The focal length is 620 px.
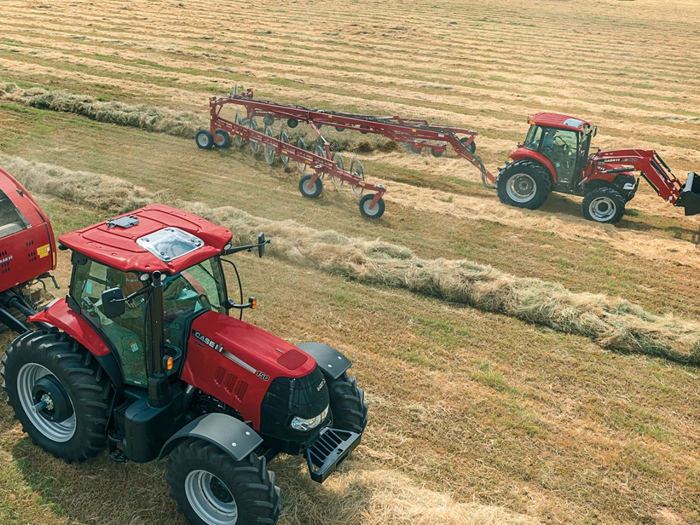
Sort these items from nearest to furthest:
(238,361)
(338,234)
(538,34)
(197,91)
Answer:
1. (238,361)
2. (338,234)
3. (197,91)
4. (538,34)

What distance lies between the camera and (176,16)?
38229 millimetres

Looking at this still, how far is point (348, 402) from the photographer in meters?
6.15

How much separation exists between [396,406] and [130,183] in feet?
28.0

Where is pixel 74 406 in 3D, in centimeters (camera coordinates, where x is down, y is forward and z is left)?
(136, 581, 260)

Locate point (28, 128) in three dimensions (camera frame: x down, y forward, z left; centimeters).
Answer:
(-372, 1698, 892)

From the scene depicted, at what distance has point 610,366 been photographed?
882cm

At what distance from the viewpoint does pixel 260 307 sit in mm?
9509

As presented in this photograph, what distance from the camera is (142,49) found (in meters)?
28.2

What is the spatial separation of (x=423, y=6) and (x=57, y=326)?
172 feet

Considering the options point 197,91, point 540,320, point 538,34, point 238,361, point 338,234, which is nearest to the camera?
point 238,361

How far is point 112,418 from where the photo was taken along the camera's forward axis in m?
6.03

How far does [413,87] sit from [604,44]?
19.5 metres

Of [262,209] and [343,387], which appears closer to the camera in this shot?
[343,387]

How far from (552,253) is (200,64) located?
19.3 metres

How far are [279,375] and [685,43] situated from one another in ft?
147

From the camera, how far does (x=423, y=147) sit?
16.5m

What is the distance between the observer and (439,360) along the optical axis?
340 inches

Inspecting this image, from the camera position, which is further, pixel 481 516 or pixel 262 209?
pixel 262 209

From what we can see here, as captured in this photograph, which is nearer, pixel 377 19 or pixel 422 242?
pixel 422 242

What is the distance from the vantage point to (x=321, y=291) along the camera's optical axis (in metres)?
10.2

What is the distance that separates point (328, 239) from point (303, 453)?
635cm

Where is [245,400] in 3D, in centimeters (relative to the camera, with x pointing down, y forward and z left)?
(124, 555, 93)
